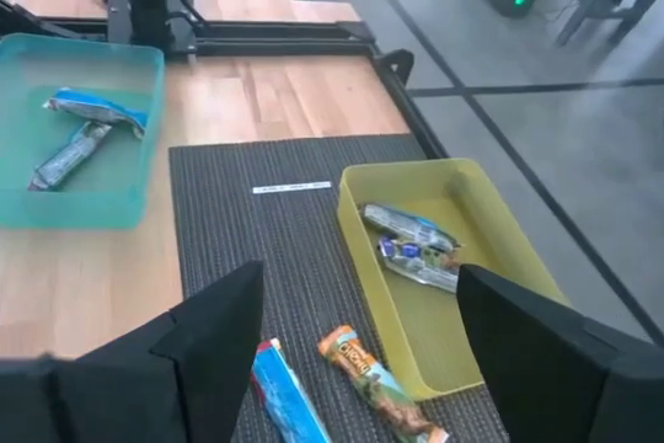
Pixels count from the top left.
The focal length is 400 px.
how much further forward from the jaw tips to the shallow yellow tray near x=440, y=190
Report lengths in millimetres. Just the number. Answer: 411
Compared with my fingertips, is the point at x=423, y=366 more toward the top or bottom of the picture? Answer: bottom
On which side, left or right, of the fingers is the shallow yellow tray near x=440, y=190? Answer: right
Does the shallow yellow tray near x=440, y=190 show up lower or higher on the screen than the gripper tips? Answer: higher
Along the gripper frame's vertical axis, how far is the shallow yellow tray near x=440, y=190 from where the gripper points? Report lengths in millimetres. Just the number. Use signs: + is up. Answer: -94
